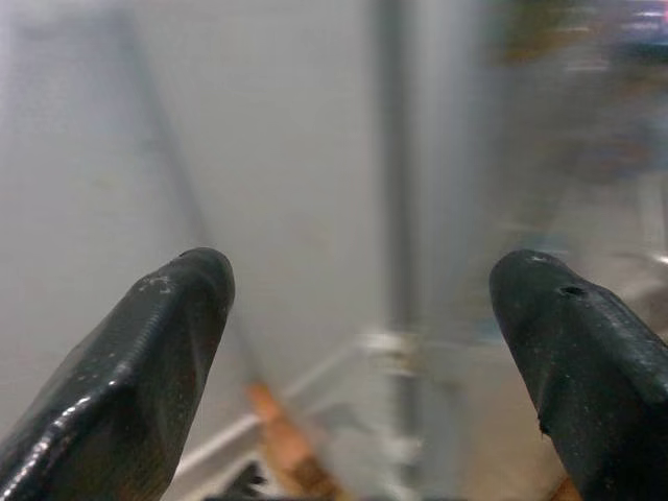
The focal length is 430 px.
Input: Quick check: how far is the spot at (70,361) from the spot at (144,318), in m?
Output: 0.011 meters
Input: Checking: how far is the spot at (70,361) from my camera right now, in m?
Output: 0.061 meters
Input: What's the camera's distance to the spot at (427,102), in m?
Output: 0.166 meters
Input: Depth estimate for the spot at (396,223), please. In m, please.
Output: 0.210 meters
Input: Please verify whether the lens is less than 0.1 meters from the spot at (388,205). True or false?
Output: false
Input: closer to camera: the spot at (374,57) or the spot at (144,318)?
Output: the spot at (144,318)
